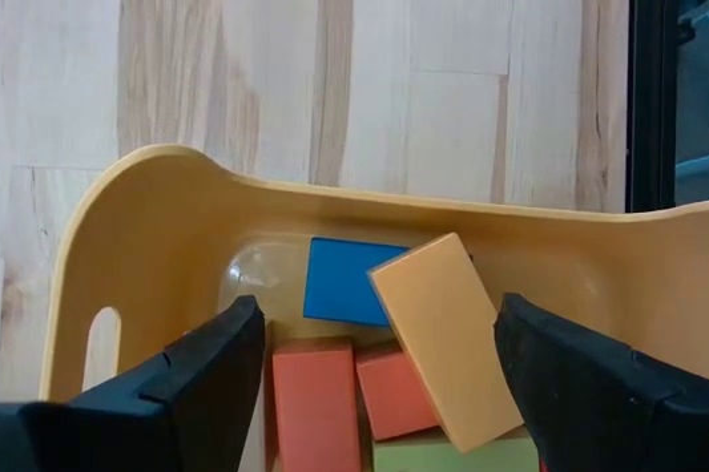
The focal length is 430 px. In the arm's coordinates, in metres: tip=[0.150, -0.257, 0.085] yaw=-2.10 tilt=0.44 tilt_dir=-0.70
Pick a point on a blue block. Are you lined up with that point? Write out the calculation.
Blue block: at (346, 278)
Where the gripper would land: (355, 306)
Gap right in the picture ≈ -0.002 m
Gap up in the picture ≈ 0.010 m
Picture right, in the arm's axes = (cos(yaw), sin(yaw)) = (cos(-2.10), sin(-2.10)) = (-0.505, -0.863)
Picture up, in the arm's axes = (-sin(yaw), cos(yaw)) = (0.863, -0.505)
Move = gap right · picture right + gap up · picture up = -0.002 · (-0.505, -0.863) + 0.010 · (0.863, -0.505) = (0.010, -0.003) m
Target = tip + move = (0.150, -0.257) + (0.010, -0.003) = (0.160, -0.260) m
Length of the move = √(0.010² + (-0.003)²) = 0.010 m
Lined up (within 0.02 m)? 0.010 < 0.02, so yes
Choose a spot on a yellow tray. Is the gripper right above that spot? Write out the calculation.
Yellow tray: at (149, 218)
Where the gripper would land: (355, 306)
Gap right in the picture ≈ -0.068 m
Gap up in the picture ≈ 0.030 m
Picture right, in the arm's axes = (cos(yaw), sin(yaw)) = (cos(-2.10), sin(-2.10)) = (-0.505, -0.863)
Picture up, in the arm's axes = (-sin(yaw), cos(yaw)) = (0.863, -0.505)
Move = gap right · picture right + gap up · picture up = -0.068 · (-0.505, -0.863) + 0.030 · (0.863, -0.505) = (0.060, 0.044) m
Target = tip + move = (0.150, -0.257) + (0.060, 0.044) = (0.210, -0.213) m
Length of the move = √(0.060² + 0.044²) = 0.074 m
Lined up (within 0.02 m)? 0.074 ≥ 0.02, so no
